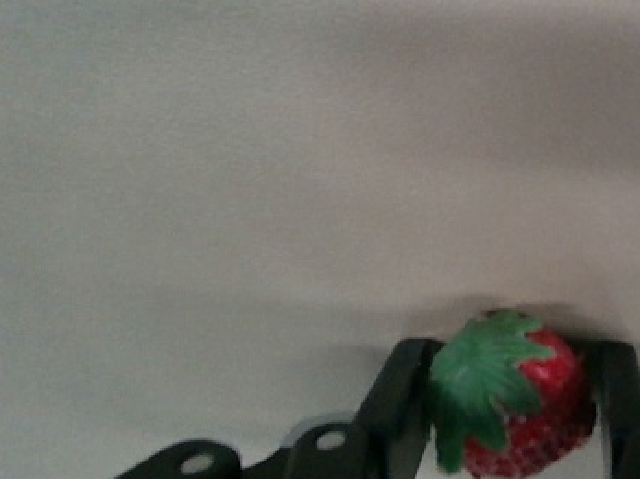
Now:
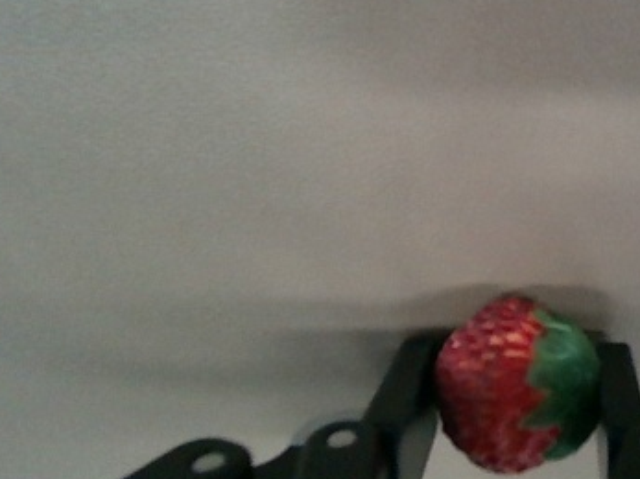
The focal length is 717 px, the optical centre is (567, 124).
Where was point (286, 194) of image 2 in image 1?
[575, 8]
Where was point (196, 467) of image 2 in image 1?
on the gripper
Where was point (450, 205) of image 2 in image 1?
out of view
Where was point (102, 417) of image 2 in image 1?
[333, 252]
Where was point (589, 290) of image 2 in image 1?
out of view
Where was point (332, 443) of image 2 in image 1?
on the gripper
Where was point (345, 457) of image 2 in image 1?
on the gripper
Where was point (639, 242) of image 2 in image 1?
out of view
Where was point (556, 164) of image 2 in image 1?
out of view
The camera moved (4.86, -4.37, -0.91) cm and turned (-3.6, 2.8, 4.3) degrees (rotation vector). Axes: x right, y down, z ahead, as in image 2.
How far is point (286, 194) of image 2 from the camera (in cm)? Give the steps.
Match in image 1: (575, 8)
Lens distortion: small
With the camera's turn undone = (575, 8) rotated by (3.6, -2.8, -4.3) degrees = (529, -38)
Parallax in x = 529 - 286 = 243 px
Pixels from centre = 529 - 567 = -38 px
Depth = (focal length * move right - pixels from centre * move ahead) / parallax = (717 * 4.86 - (-38) * (-0.91)) / 243 = (3484.62 - 34.58) / 243 = 3450.04 / 243 = 14.2 cm
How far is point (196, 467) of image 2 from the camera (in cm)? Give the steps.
Match in image 1: it moves with the camera, so can't triangulate
Estimated depth: about 10.5 cm
